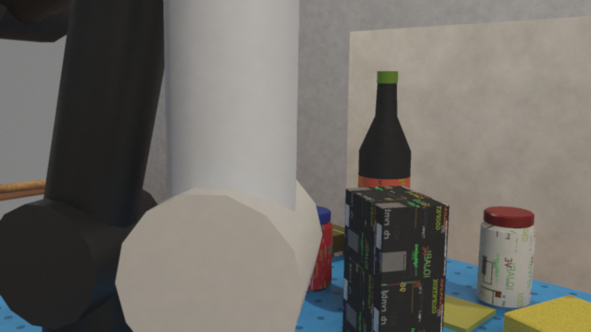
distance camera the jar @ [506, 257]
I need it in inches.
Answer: 27.7
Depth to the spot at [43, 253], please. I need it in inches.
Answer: 17.0
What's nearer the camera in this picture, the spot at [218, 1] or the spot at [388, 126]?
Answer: spot at [218, 1]
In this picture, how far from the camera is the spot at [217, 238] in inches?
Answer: 11.2
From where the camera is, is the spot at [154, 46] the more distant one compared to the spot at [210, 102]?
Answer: yes
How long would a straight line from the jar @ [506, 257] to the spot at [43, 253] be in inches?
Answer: 21.0
